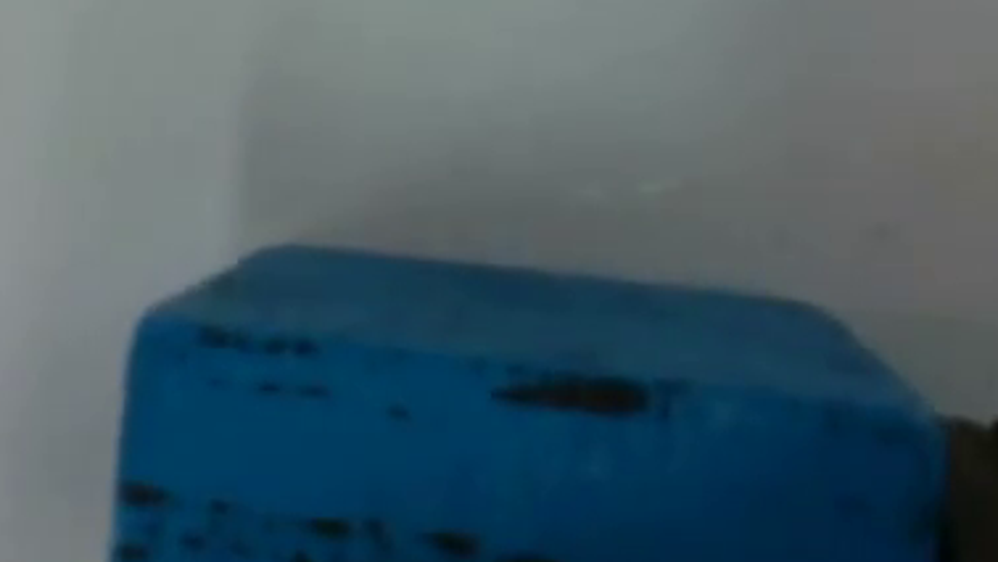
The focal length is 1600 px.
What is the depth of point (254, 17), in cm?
15.7
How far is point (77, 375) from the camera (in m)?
0.158
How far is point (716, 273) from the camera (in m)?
0.149
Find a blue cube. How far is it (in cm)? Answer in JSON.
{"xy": [524, 489], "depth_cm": 10.2}
